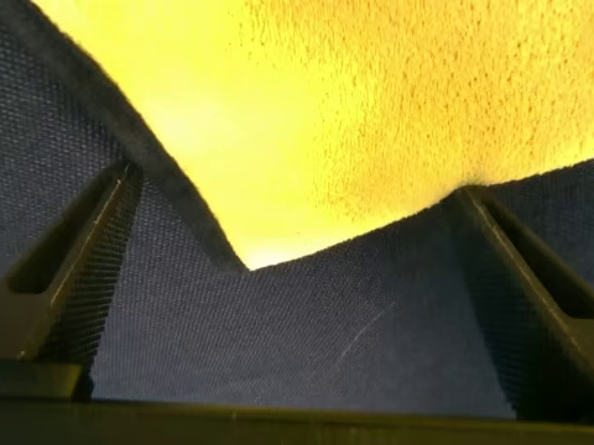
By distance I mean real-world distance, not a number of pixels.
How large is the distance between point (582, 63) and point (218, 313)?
14.4 cm

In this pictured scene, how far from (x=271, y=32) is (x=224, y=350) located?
5.78 inches

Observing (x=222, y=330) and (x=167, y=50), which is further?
(x=222, y=330)

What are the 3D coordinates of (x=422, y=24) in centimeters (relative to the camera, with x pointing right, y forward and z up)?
(2.8, 9.3, 4.5)

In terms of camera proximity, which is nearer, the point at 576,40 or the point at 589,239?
the point at 576,40

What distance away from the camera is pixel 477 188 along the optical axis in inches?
4.59

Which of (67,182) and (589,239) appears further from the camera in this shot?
(589,239)

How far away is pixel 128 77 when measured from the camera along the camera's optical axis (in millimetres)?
97

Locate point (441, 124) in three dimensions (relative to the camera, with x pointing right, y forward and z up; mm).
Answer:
(37, 108, 26)

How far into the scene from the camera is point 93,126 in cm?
10.9

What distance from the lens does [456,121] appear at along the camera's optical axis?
0.108 m

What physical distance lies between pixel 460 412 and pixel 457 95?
20.0 centimetres

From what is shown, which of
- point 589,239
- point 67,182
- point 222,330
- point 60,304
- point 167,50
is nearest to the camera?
point 60,304

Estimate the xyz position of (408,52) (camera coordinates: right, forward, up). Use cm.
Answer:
(2.6, 9.7, 4.0)

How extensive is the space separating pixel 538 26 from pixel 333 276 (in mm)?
98

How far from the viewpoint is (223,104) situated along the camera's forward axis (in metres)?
0.102

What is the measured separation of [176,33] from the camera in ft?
0.296

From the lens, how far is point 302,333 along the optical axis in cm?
18.2

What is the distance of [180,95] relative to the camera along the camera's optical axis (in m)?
0.100

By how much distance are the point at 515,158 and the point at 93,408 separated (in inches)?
4.51

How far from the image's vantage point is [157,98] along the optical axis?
101 millimetres

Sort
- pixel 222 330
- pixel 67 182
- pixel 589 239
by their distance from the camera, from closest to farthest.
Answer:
pixel 67 182 < pixel 589 239 < pixel 222 330

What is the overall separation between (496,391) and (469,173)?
15.6 cm
